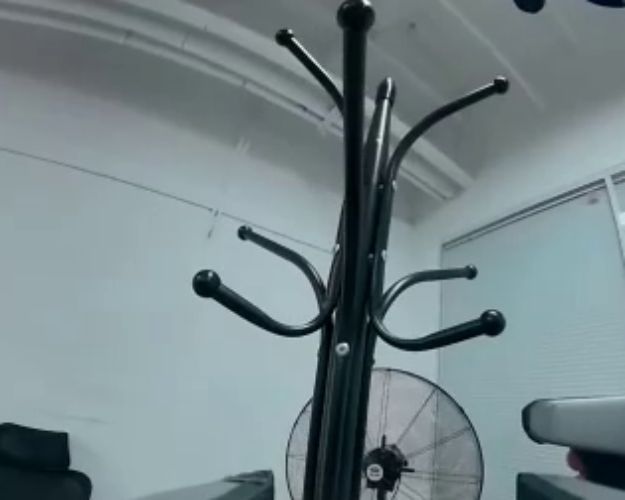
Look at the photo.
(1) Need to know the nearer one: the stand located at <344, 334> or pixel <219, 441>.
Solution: stand located at <344, 334>
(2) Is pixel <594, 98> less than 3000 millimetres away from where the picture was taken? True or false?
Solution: True
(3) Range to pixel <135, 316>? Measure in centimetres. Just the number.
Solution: 127.7
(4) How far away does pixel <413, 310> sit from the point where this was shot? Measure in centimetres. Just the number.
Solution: 178.8
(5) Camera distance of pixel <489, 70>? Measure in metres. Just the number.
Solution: 1.943
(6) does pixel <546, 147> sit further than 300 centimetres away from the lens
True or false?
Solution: False
